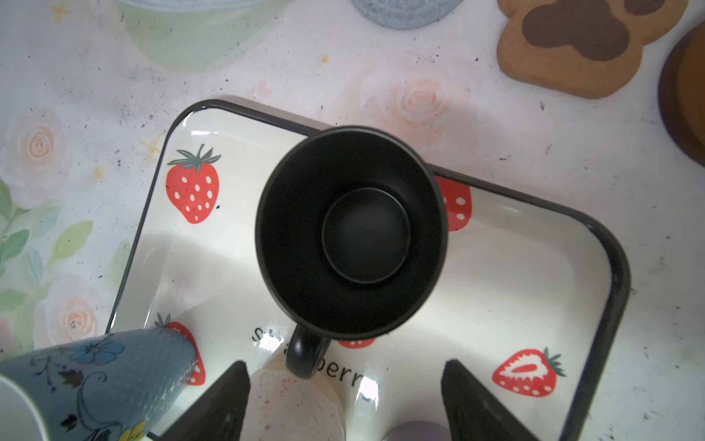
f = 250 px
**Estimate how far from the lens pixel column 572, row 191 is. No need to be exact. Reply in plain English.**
Depth: 175 mm.

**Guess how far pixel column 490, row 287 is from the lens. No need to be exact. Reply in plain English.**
Looks like 178 mm.

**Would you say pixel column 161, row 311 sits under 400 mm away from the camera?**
Yes.

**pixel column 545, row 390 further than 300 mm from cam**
No.

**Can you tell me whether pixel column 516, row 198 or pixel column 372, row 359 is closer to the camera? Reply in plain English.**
Pixel column 516, row 198, it seems.

